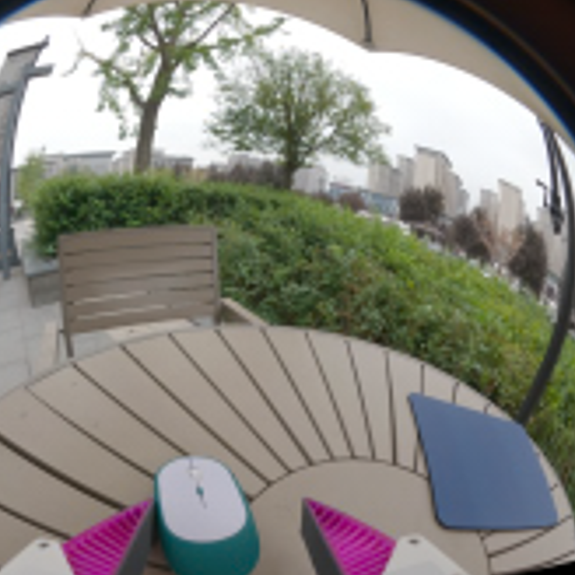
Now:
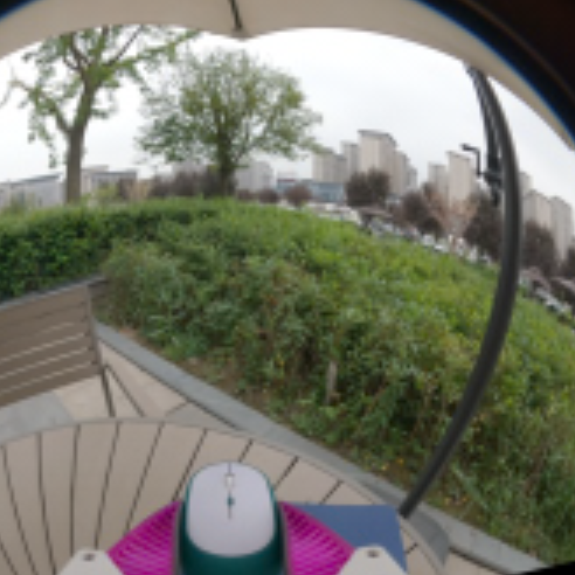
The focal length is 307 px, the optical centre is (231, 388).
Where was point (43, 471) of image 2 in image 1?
[242, 356]
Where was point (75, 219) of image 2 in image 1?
[149, 186]
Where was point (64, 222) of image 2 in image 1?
[138, 188]
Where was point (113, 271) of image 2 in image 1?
hidden
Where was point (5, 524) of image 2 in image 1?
[206, 401]
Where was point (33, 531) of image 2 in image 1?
[254, 407]
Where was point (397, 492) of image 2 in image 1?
hidden
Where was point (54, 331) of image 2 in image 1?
[176, 262]
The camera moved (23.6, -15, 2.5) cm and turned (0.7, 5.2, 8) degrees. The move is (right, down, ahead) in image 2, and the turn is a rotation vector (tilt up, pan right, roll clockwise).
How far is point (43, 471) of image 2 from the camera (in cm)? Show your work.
In image 1: (242, 356)
Lens distortion: too large to triangulate
Estimated depth ≈ 35.9 cm
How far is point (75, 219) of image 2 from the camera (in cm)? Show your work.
In image 1: (149, 186)
Lens distortion: too large to triangulate
Estimated depth ≈ 247.3 cm
